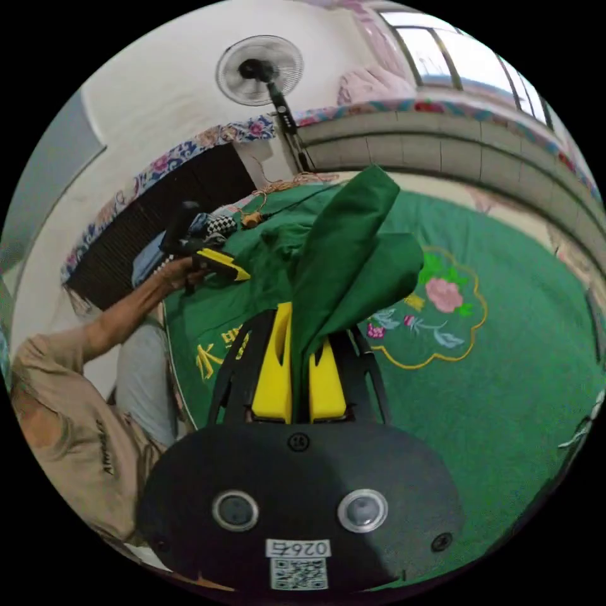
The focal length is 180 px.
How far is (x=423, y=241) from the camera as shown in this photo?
39.0cm

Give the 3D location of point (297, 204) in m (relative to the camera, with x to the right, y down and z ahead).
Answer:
(-0.016, -0.496, 0.770)

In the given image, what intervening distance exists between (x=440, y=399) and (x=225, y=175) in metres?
1.803

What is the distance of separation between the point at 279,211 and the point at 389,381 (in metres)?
0.846

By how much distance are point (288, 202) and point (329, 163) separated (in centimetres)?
117.8

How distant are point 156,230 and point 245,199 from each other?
764 mm

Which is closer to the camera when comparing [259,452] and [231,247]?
[259,452]

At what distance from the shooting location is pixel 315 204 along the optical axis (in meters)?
0.699

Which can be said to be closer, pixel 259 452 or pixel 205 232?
pixel 259 452

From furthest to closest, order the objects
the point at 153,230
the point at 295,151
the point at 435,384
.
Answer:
1. the point at 295,151
2. the point at 153,230
3. the point at 435,384

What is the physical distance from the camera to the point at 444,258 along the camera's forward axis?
341 millimetres

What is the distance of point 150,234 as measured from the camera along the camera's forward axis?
1.021 m

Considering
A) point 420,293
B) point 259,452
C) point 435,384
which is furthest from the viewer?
point 420,293

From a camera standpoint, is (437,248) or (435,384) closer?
(435,384)

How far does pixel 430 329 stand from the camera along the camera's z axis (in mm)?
275

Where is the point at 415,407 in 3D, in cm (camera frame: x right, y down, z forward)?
(17.9, 15.6, 21.7)

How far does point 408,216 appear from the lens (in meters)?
0.457

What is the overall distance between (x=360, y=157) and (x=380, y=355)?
1745mm

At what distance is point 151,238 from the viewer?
103.7 centimetres

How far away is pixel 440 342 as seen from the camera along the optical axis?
255 mm

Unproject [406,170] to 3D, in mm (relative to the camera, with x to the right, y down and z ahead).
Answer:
(833, -1073, 997)

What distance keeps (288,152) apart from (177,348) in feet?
7.398

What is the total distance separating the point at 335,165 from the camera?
143.8 centimetres
